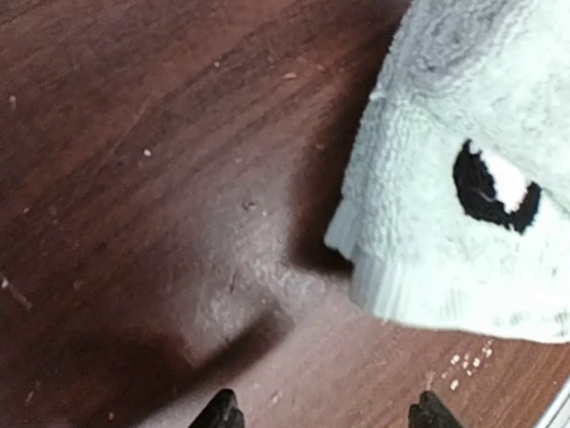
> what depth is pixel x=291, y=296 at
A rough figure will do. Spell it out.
Five inches
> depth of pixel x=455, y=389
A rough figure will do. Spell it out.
Six inches
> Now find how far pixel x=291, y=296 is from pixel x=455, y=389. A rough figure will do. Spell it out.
Four inches
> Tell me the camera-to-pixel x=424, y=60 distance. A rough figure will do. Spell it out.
Four inches
